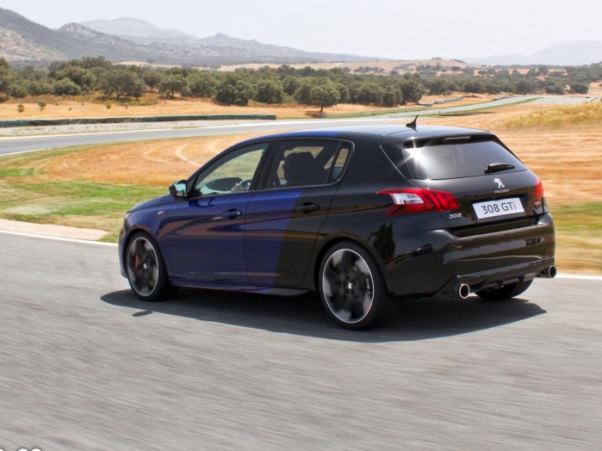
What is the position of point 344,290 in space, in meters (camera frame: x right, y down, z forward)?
(0.33, 0.49, 6.67)

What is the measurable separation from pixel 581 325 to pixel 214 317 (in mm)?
2948

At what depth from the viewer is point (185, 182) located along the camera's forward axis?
8092 mm

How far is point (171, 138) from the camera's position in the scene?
4656cm

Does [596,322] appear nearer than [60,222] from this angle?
Yes

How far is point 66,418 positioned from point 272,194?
9.39 ft

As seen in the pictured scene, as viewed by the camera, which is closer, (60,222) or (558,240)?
(558,240)

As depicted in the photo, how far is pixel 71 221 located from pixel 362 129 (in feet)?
30.5

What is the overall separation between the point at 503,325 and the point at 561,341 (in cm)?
61

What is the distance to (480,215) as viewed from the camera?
21.2ft

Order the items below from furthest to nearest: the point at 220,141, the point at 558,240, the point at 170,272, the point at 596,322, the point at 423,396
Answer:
the point at 220,141 → the point at 558,240 → the point at 170,272 → the point at 596,322 → the point at 423,396

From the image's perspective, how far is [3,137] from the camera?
46123 millimetres

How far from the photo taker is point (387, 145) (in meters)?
6.66

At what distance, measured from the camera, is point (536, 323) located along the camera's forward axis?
673 cm

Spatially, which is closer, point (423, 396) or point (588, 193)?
point (423, 396)

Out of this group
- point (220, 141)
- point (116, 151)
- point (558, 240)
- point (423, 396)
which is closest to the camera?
point (423, 396)

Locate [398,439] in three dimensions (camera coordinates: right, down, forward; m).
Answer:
(0.48, 1.05, 4.40)

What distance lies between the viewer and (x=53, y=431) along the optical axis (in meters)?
4.71

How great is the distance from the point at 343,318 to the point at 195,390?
1689 millimetres

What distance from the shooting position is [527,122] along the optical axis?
44245 mm

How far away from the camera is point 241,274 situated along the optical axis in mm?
7442

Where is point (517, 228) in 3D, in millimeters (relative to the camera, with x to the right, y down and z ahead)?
(1623, 22, 6714)

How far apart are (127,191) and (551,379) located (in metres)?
16.2
